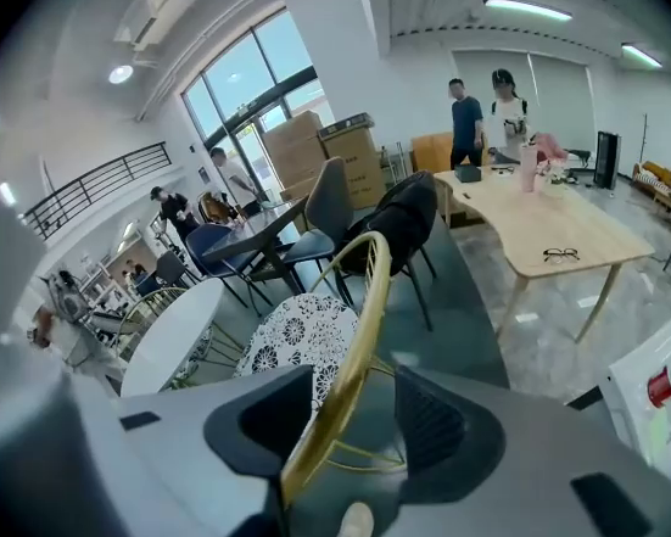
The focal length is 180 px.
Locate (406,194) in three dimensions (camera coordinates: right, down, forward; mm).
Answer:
(215, -235, 531)

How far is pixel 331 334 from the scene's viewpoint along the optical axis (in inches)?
17.15

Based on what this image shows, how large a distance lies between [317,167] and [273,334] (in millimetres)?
2879

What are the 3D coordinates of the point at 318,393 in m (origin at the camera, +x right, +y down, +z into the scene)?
(-0.041, 0.267, 0.343)

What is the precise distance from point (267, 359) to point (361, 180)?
2872mm

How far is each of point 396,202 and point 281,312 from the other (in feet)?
1.596

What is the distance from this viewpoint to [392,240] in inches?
20.90

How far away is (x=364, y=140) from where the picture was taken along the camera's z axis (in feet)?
7.894

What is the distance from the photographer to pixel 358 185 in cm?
280.7

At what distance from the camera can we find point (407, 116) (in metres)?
2.997

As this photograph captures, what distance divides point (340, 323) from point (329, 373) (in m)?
0.122

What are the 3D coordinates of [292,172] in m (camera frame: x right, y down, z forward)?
(-0.720, -1.598, 2.897)

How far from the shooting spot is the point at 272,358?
1.521 feet

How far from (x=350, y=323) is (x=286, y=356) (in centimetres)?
20.0

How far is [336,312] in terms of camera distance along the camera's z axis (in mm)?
464

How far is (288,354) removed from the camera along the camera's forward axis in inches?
18.09

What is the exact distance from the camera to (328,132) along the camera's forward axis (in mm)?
2396
